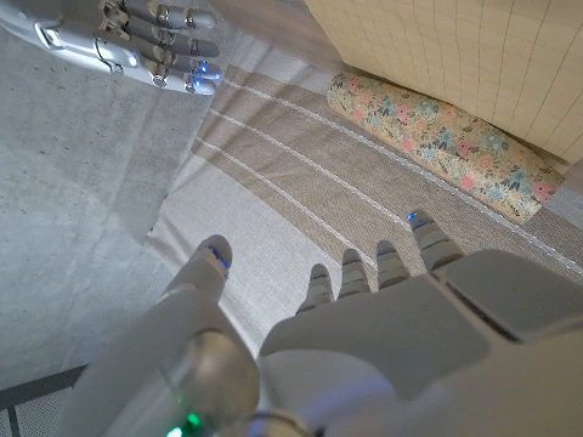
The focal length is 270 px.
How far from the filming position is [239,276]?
84.1cm

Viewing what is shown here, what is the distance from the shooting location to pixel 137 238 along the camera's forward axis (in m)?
1.104

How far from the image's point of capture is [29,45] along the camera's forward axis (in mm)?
619

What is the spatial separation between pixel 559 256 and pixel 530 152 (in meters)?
0.194

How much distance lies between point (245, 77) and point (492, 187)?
2.534 ft

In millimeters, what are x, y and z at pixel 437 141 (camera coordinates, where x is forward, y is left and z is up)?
(468, -255, 123)

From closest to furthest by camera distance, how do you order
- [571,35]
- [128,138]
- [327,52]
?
1. [571,35]
2. [327,52]
3. [128,138]

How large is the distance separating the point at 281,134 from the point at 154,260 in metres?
0.825

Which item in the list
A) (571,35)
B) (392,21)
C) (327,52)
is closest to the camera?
(571,35)

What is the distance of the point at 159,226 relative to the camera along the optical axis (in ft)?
3.589

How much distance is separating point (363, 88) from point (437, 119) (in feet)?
0.529

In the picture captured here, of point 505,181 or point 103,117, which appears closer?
point 505,181

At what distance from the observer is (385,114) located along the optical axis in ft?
1.712

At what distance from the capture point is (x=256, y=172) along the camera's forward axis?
0.843m

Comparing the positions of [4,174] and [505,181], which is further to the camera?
[4,174]

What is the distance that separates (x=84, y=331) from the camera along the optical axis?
117.6cm

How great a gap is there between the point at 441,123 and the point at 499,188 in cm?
13.5

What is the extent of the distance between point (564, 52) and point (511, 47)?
0.043 m

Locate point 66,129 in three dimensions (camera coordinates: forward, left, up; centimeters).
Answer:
(73.5, 59.7, 21.7)

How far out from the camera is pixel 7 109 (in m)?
0.644

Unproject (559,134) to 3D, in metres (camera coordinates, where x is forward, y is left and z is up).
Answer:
(0.336, -0.337, 0.097)

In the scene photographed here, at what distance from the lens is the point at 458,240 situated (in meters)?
0.542

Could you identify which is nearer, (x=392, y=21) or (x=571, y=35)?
(x=571, y=35)
